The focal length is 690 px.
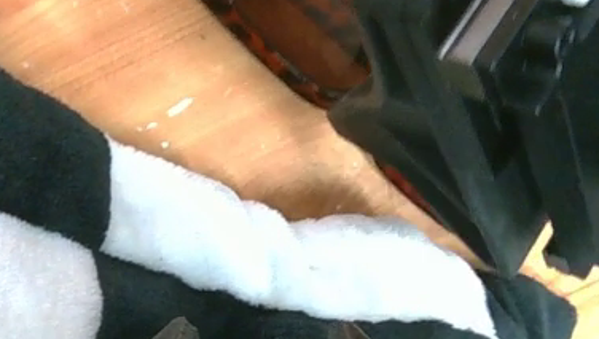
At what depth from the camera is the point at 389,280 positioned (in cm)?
20.8

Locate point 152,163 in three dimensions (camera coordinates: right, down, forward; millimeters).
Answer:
(-42, -2, 195)

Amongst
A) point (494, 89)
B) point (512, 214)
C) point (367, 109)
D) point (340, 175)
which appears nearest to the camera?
point (494, 89)

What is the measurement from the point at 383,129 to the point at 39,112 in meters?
0.09

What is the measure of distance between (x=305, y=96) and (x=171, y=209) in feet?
0.24

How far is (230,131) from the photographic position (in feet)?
0.78

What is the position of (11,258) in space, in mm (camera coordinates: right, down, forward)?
(-58, 18, 135)

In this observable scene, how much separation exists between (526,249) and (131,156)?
109 mm

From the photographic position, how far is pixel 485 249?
188mm

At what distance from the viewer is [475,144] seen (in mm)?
140

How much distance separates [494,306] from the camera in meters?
0.24

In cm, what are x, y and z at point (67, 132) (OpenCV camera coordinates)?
(-5.8, -0.9, 16.9)

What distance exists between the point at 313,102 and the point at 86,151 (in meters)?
0.09

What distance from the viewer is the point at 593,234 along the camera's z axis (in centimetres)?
14.9

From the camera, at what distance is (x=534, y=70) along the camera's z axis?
0.11 m

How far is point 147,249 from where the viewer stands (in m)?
0.17

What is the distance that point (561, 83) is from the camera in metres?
0.11

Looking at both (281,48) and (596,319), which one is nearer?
(281,48)

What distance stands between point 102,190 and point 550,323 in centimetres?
19.4

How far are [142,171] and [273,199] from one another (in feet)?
0.22

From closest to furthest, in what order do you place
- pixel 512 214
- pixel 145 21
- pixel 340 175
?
pixel 512 214
pixel 145 21
pixel 340 175

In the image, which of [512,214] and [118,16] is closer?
[512,214]

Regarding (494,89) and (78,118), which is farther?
(78,118)
